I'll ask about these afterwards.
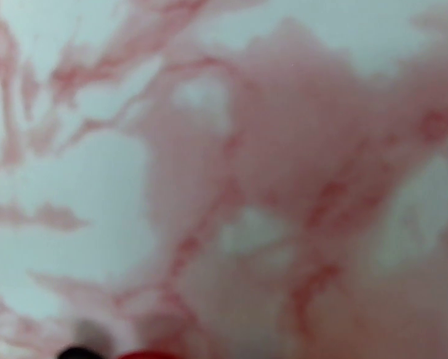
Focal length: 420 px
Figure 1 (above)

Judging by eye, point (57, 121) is 120 millimetres from the camera.
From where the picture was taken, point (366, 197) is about 88 millimetres away.
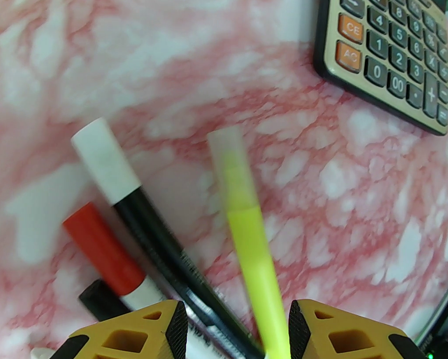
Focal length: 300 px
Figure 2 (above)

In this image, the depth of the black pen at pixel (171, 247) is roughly 116 millimetres.
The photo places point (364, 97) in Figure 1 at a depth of 88 millimetres.
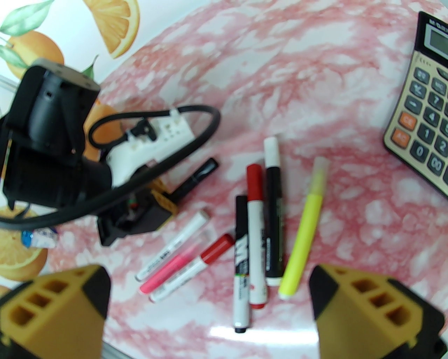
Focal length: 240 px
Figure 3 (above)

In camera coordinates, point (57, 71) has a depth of 129 millimetres.
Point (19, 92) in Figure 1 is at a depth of 128 millimetres.
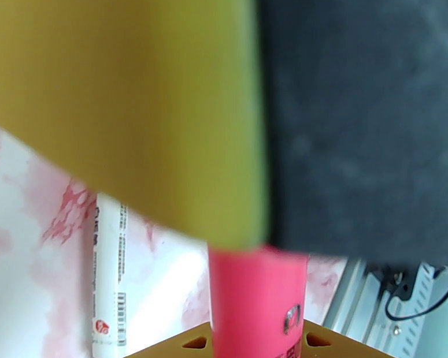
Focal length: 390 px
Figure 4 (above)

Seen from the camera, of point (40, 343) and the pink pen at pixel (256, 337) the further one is point (40, 343).
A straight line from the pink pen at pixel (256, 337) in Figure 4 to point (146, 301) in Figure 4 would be 142 millimetres long.
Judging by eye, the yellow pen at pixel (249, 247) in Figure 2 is 129 millimetres from the camera.
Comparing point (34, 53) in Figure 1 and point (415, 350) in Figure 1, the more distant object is point (34, 53) in Figure 1.
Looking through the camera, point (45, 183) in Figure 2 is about 109 millimetres away.
